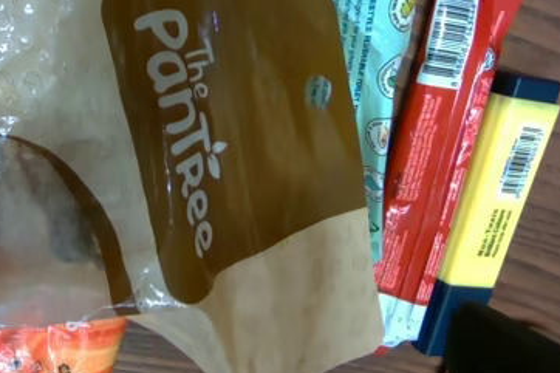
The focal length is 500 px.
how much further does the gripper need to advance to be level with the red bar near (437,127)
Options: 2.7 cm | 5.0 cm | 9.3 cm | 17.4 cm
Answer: 9.3 cm
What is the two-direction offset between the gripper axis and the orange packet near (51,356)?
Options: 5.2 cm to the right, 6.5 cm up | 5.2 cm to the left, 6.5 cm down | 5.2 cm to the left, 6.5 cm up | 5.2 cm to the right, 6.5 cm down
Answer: 5.2 cm to the left, 6.5 cm down
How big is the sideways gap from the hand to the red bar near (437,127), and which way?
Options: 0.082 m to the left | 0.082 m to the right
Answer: 0.082 m to the right
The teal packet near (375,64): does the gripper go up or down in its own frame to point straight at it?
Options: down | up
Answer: up
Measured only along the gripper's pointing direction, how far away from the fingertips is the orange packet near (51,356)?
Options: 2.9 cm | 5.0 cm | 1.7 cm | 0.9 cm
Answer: 5.0 cm
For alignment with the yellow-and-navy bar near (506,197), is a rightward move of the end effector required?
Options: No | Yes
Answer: Yes
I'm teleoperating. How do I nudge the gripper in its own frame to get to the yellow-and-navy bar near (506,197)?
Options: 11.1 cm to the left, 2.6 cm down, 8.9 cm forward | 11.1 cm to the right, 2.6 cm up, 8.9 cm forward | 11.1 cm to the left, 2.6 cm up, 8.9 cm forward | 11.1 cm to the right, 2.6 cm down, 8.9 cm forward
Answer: 11.1 cm to the right, 2.6 cm down, 8.9 cm forward
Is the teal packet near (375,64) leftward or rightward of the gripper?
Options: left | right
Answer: right
